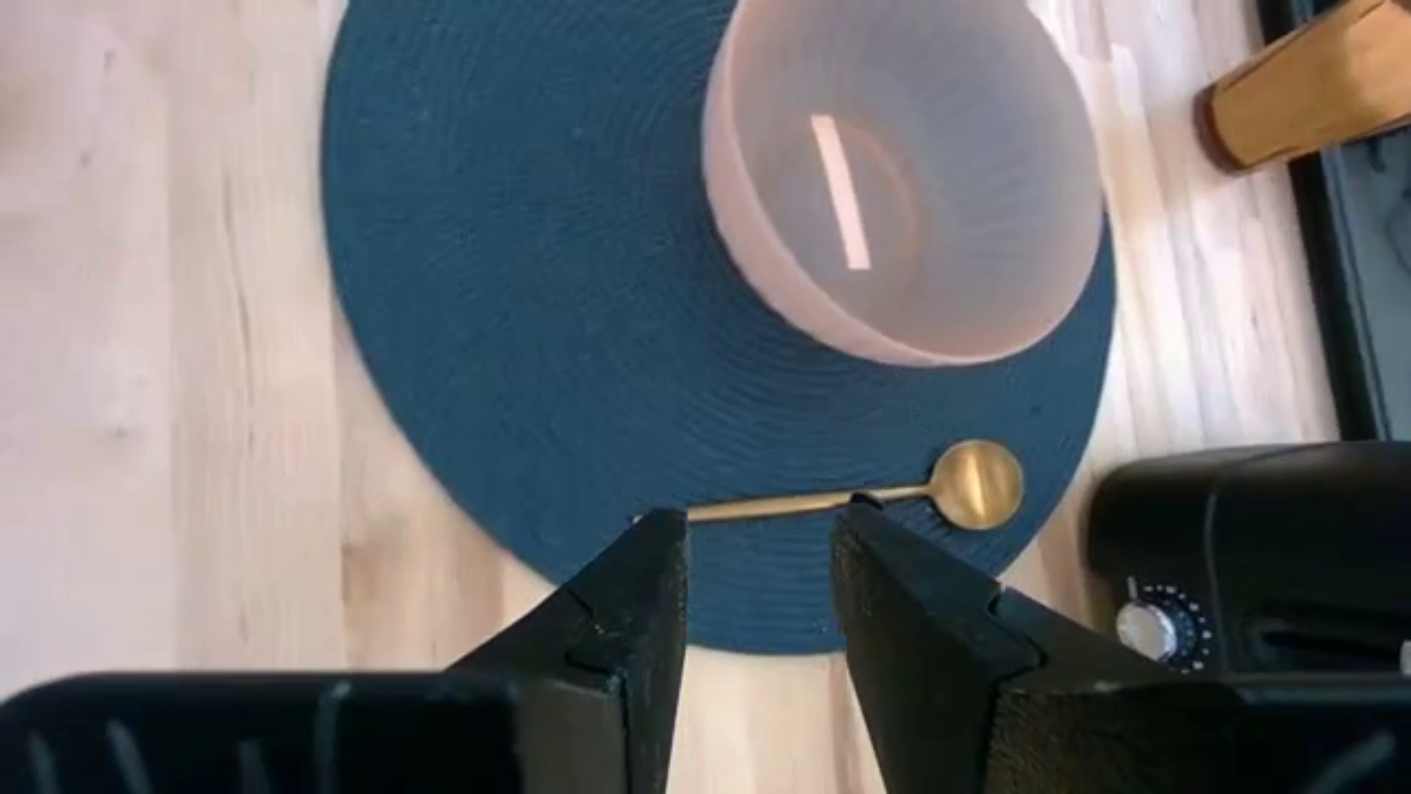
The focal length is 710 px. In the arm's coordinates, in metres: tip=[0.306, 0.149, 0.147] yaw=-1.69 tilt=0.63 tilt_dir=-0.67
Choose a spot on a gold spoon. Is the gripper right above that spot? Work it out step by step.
Gold spoon: at (973, 488)
Where the gripper would land: (569, 520)
Gap right in the picture ≈ 0.181 m
Gap up in the picture ≈ 0.014 m
Picture right, in the arm's axes = (cos(yaw), sin(yaw)) = (cos(-1.69), sin(-1.69)) = (-0.119, -0.993)
Picture up, in the arm's axes = (-sin(yaw), cos(yaw)) = (0.993, -0.119)
Move = gap right * picture right + gap up * picture up = 0.181 * (-0.119, -0.993) + 0.014 * (0.993, -0.119) = (-0.008, -0.181) m
Goal = tip + move = (0.306, 0.149) + (-0.008, -0.181) = (0.298, -0.032) m
Length of the move = sqrt((-0.008)^2 + (-0.181)^2) = 0.181 m
Lined up (within 0.02 m)? 0.181 >= 0.02, so no
